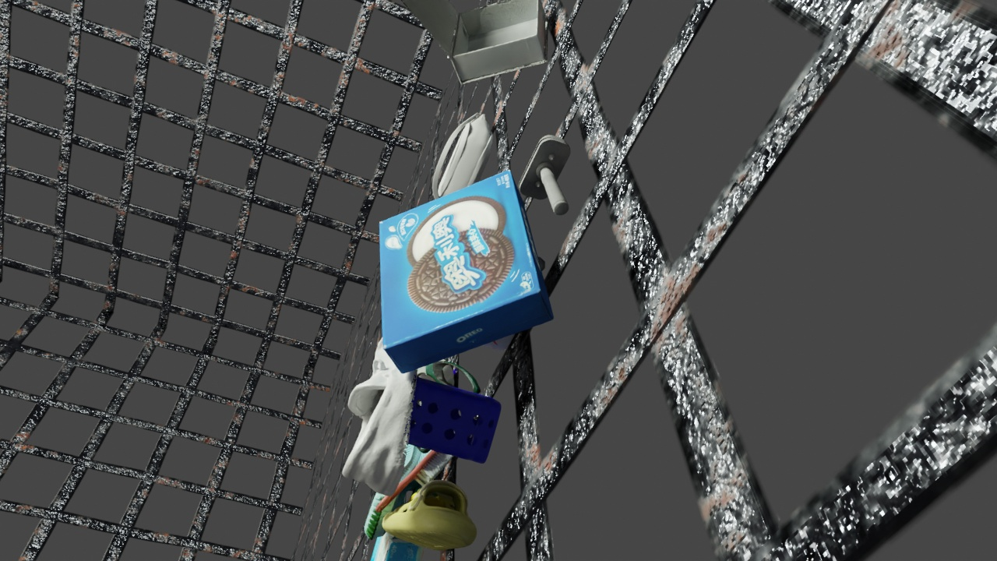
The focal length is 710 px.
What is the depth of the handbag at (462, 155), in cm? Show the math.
Edge pixels: (480, 112), (437, 198)
Real size parallel to the image plane ≈ 20.7 cm
Size in pixels = √((480 - 437)² + (198 - 112)²) = 96 px
Distance from the camera = focal length × real size / size in pixels = 710 × 20.7 / 96 = 153.1 cm
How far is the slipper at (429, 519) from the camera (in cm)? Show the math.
Edge pixels: (382, 526), (475, 526)
Real size parallel to the image plane ≈ 11.6 cm
Size in pixels = 475 - 382 = 93 px
Distance from the camera = focal length × real size / size in pixels = 710 × 11.6 / 93 = 88.6 cm
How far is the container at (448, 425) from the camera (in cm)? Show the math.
Edge pixels: (411, 409), (495, 431)
Real size parallel to the image plane ≈ 11.0 cm
Size in pixels = √((495 - 411)² + (431 - 409)²) = 87 px
Distance from the camera = focal length × real size / size in pixels = 710 × 11.0 / 87 = 89.8 cm
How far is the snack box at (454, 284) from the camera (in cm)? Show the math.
Edge pixels: (380, 308), (535, 252)
Real size parallel to the image plane ≈ 20.6 cm
Size in pixels = √((535 - 380)² + (308 - 252)²) = 165 px
Distance from the camera = focal length × real size / size in pixels = 710 × 20.6 / 165 = 88.6 cm
